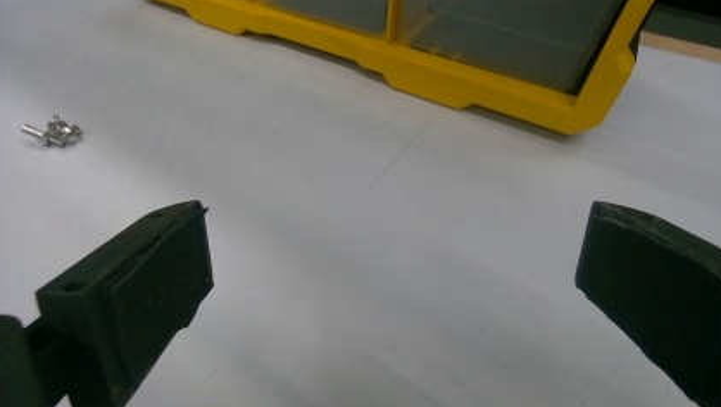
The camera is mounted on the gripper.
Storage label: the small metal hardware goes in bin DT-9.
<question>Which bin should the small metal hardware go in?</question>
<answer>Bin DT-9</answer>
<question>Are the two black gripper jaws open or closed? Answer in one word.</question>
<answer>Open</answer>
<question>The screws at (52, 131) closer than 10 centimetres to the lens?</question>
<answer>No.</answer>
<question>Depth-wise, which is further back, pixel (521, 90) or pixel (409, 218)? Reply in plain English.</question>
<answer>Pixel (521, 90) sits farther back.</answer>
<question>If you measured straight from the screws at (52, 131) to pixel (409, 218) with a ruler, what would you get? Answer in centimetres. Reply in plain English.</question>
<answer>Close to 20.0 centimetres.</answer>
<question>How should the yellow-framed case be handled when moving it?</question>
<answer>Hold it firmly by its sturdy frame and keep it level so anything inside stays in place.</answer>
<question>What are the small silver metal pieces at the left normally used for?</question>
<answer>They look like small screws, which are used to fasten parts together.</answer>
